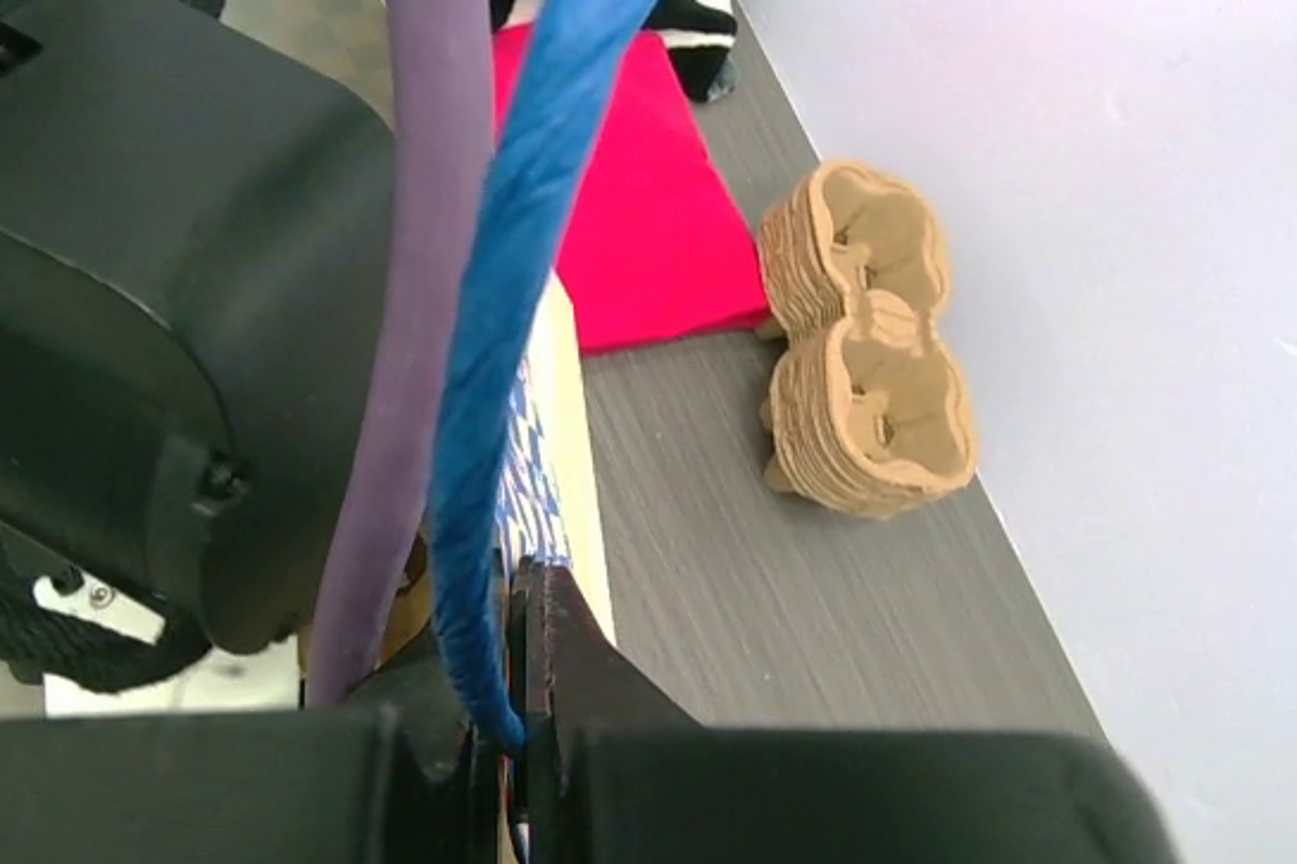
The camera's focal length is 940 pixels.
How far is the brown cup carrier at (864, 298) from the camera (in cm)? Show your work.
Actual size ≈ 22.0 cm
Edges: (859, 161), (873, 516)
Apparent size = √((873 − 859)² + (516 − 161)²) = 355 px
Depth = focal length × actual size / apparent size = 940 × 22.0 / 355 = 58.3 cm
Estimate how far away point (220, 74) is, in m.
0.100
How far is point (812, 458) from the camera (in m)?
0.524
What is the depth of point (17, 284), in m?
0.093
